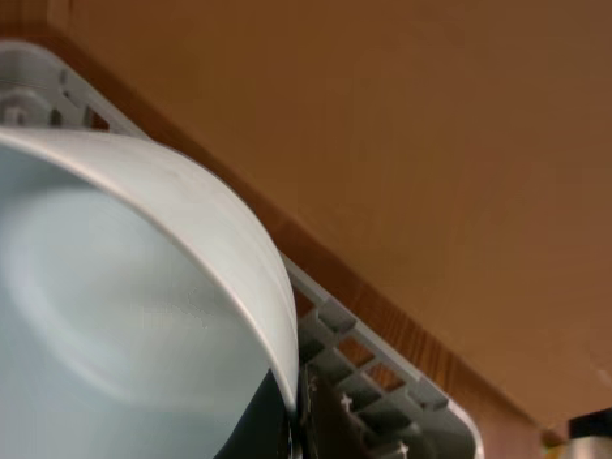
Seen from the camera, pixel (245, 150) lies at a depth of 19.0 inches.
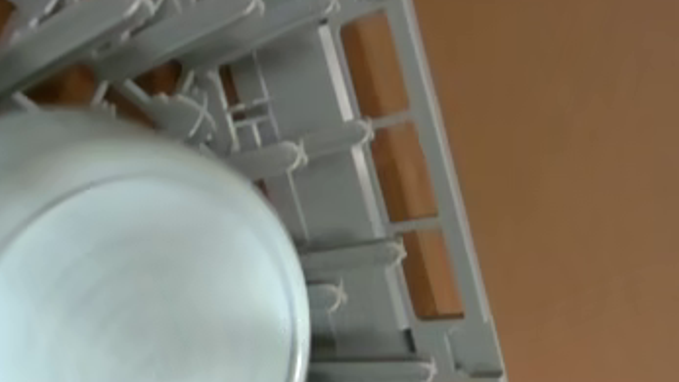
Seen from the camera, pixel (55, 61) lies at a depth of 7.4 inches.
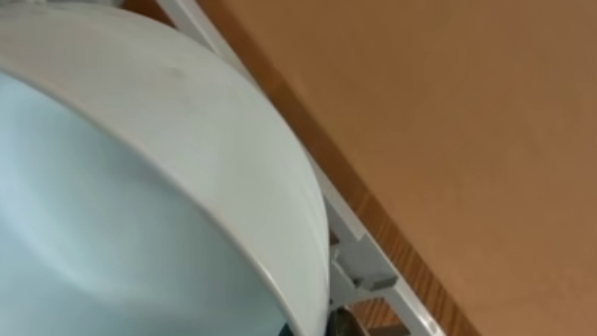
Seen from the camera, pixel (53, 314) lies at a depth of 5.8 inches.
